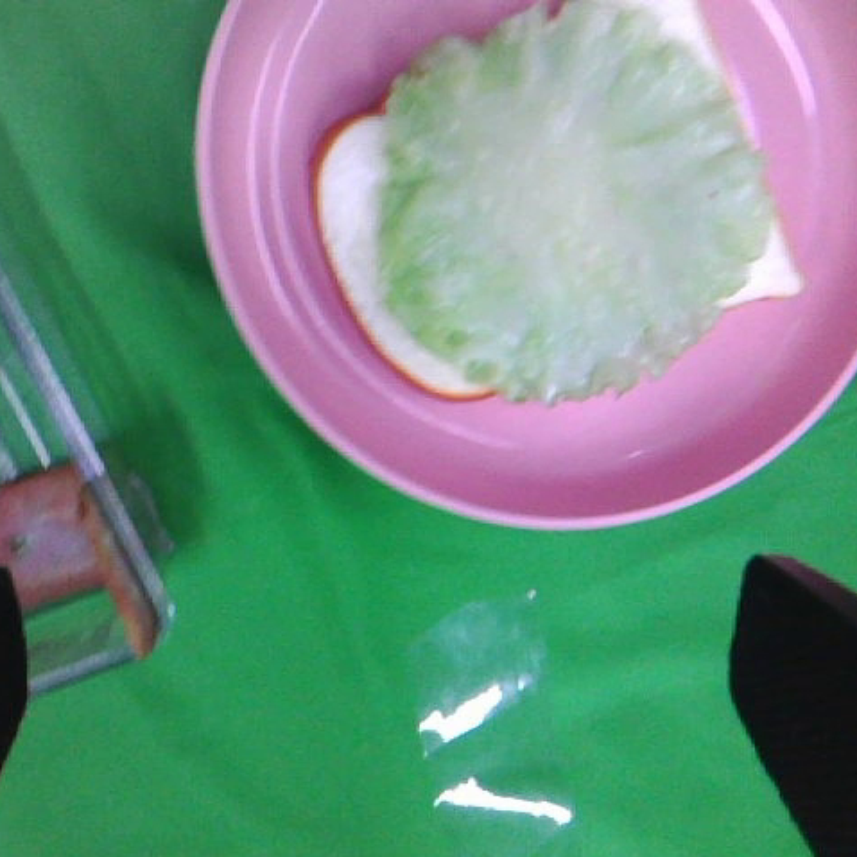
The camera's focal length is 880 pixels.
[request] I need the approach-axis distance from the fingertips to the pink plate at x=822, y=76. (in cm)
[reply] 18.1 cm
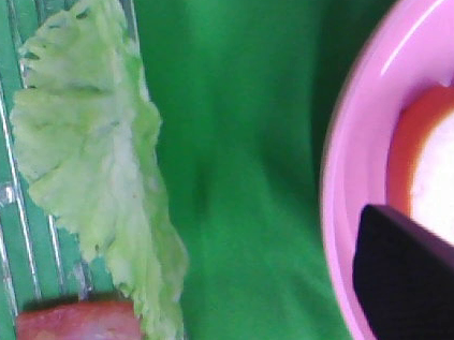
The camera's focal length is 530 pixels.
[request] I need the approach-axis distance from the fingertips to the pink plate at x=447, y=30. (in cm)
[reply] 8.0 cm
